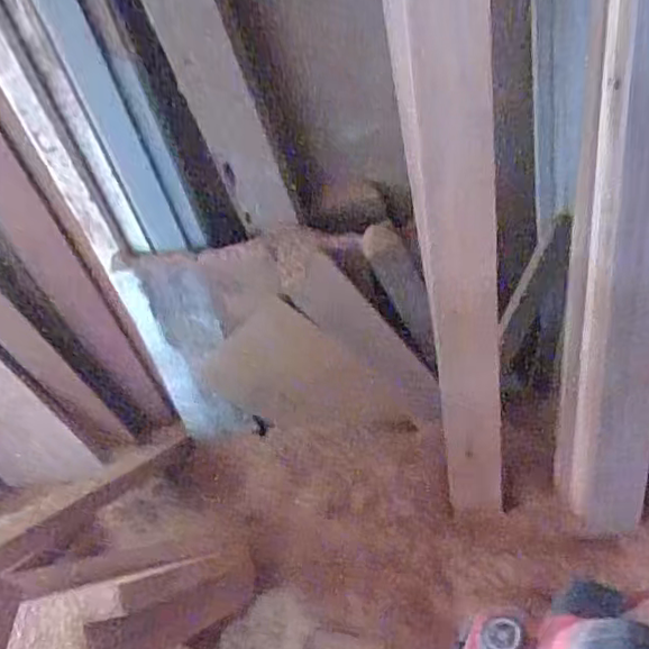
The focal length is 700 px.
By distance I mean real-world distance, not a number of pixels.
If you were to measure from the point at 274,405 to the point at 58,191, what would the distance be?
541 mm

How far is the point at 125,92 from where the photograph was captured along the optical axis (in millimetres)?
1149

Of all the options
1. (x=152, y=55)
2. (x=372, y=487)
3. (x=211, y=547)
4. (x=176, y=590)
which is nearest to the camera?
(x=176, y=590)

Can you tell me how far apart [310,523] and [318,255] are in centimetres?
50.9

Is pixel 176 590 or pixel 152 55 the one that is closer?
pixel 176 590

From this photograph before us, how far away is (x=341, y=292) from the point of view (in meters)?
1.337

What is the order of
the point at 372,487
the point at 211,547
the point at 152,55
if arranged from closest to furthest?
1. the point at 152,55
2. the point at 211,547
3. the point at 372,487

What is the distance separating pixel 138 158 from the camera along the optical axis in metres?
1.210

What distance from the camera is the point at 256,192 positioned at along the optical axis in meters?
1.262

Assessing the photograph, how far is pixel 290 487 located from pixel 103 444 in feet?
1.330

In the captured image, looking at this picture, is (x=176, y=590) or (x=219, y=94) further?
(x=219, y=94)

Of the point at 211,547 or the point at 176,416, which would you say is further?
the point at 176,416

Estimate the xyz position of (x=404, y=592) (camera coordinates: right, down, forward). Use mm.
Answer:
(151, 507, 1239)

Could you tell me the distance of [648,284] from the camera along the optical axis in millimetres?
1079

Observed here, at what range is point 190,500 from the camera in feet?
4.612

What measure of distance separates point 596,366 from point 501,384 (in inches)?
7.43

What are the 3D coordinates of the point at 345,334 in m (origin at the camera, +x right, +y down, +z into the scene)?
(0.046, 0.028, 1.392)

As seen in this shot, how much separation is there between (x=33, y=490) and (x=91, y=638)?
81.3 cm

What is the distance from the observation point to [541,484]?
1310mm

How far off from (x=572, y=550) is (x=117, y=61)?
109.3 centimetres

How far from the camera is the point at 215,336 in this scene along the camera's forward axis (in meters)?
1.402

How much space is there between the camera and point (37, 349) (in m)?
1.357

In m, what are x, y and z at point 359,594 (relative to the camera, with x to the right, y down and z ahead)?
(0.065, 0.508, 1.237)
